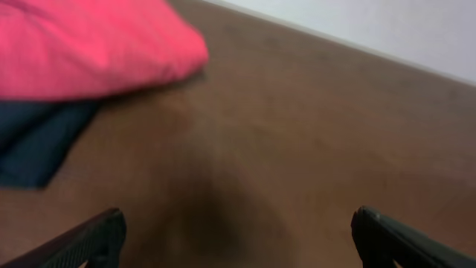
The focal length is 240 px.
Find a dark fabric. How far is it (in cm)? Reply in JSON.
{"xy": [42, 126], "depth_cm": 20.4}
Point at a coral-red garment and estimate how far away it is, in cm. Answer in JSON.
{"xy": [86, 48], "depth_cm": 20.3}
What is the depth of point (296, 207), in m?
0.252
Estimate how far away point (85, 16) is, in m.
0.209
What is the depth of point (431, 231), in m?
0.278
